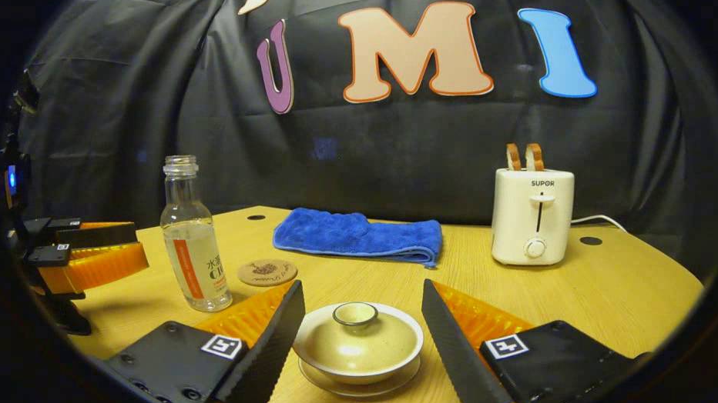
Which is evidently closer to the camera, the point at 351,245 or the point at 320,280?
the point at 320,280

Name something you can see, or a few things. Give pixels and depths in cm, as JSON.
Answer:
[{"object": "bottle", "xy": [192, 258], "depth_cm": 21.8}, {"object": "round brown coaster", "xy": [266, 271], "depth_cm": 35.3}, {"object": "white toaster", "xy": [532, 214], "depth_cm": 30.6}, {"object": "lidded yellow teacup", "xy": [357, 344], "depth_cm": 13.0}, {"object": "folded blue towel", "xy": [360, 233], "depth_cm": 48.3}]

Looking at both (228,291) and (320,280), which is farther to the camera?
(320,280)

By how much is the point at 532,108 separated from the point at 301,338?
0.640 meters

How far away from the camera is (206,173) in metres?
0.921

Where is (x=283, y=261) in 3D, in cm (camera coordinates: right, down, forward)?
(-13.0, 11.8, 40.1)

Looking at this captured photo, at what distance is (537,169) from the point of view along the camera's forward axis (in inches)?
14.13

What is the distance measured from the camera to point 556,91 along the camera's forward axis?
39.1cm

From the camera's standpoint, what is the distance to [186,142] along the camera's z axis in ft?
2.911

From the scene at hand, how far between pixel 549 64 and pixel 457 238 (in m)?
0.542

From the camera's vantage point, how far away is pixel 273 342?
8.7cm

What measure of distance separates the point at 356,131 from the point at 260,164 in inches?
14.68

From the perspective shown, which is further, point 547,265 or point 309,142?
point 309,142

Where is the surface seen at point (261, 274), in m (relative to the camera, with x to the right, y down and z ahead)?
(-0.148, 0.129, 0.342)

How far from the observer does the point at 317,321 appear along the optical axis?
0.155 metres

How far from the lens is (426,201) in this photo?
0.627 meters

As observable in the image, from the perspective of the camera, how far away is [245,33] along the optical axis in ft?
2.288
